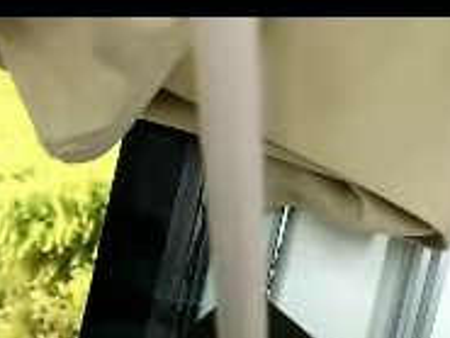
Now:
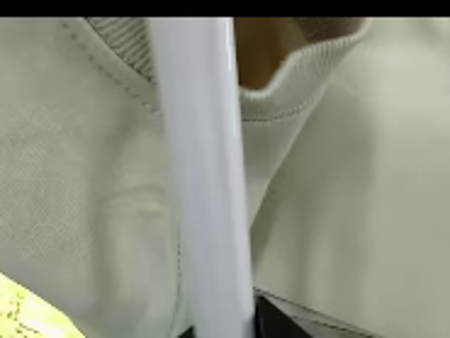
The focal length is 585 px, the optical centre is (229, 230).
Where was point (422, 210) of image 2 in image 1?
[384, 51]
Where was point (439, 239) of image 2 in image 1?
[396, 83]
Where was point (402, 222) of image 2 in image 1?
[363, 61]
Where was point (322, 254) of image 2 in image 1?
[279, 81]
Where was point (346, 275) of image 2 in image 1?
[300, 106]
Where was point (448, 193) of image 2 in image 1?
[413, 38]
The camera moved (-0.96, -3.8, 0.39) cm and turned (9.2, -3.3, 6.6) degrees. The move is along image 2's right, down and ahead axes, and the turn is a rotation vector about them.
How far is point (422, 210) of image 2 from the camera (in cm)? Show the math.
In image 1: (384, 51)
Lens distortion: small
With the camera's turn undone = (384, 51) rotated by (-9.2, 3.3, -6.6) degrees = (398, 130)
Shift in y = 130 - 210 = -80 px
Pixels from centre = 130 - 230 = -100 px
Depth = (focal length × move down - pixels from centre × move ahead) / shift = (585 × (-3.8) - (-100) × 0.39) / (-80) = (-2223 - (-39)) / (-80) = -2184 / (-80) = 27.3 cm
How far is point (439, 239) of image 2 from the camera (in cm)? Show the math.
In image 1: (396, 83)
Lens distortion: small
With the camera's turn undone = (396, 83) rotated by (-9.2, 3.3, -6.6) degrees = (415, 158)
Shift in y = 158 - 239 = -81 px
Pixels from centre = 158 - 230 = -72 px
Depth = (focal length × move down - pixels from centre × move ahead) / shift = (585 × (-3.8) - (-72) × 0.39) / (-81) = (-2223 - (-28.08)) / (-81) = -2194.92 / (-81) = 27.1 cm
